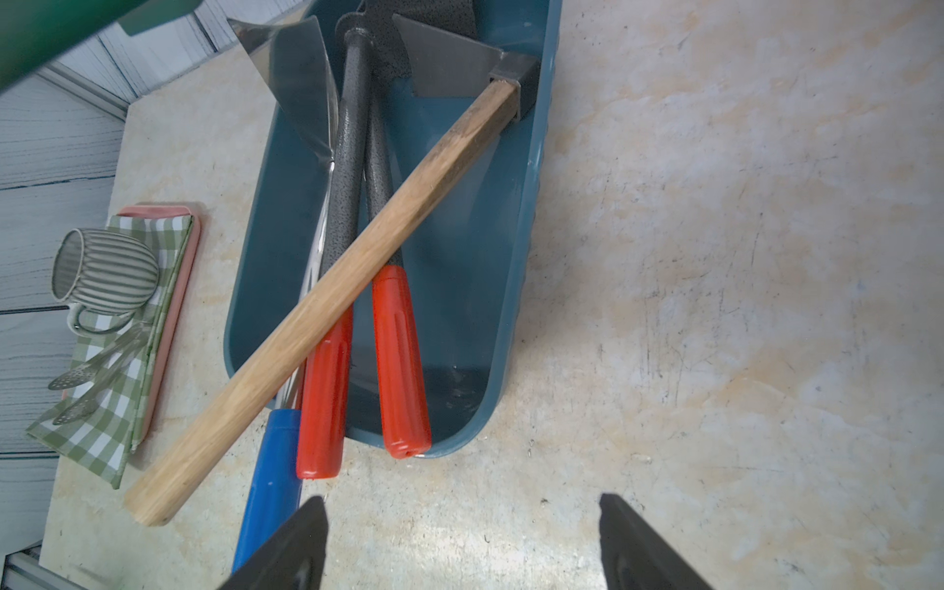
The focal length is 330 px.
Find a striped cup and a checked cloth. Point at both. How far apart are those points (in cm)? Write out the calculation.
Striped cup: at (109, 271), depth ≈ 39.7 cm
Checked cloth: at (97, 444), depth ≈ 41.7 cm
Difference across the image ≈ 20.6 cm
Depth difference = 41.7 - 39.7 = 2.0 cm
Straight-line distance = sqrt(difference across the image^2 + depth difference^2) = sqrt(20.6^2 + 2.0^2) = 20.7 cm
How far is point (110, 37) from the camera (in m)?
0.561
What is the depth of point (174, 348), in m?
0.429
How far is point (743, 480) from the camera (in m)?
0.189
